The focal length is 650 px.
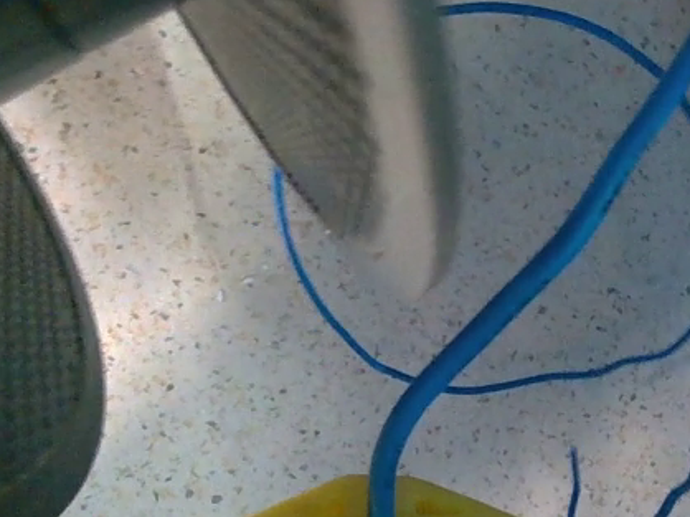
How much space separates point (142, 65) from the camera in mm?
218

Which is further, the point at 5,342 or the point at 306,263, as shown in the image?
the point at 306,263

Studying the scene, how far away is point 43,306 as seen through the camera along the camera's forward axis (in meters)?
0.127

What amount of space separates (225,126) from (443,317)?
4.20 inches

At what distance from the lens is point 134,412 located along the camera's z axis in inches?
9.12

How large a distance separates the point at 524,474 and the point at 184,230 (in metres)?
0.167

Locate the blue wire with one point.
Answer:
(568, 238)

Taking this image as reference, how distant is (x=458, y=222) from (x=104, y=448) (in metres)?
0.152

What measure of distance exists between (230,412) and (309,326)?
4.3cm

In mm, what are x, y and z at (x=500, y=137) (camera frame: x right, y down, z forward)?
(59, -45, 243)

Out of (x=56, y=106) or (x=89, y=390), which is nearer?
(x=89, y=390)

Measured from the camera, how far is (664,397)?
270 mm

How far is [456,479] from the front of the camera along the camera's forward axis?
10.14 inches

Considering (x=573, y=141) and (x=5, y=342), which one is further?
(x=573, y=141)

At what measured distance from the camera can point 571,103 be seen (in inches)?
9.67

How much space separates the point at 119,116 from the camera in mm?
219

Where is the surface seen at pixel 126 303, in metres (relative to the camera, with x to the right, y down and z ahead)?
(-0.076, 0.016, 0.227)

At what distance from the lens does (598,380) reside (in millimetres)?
263
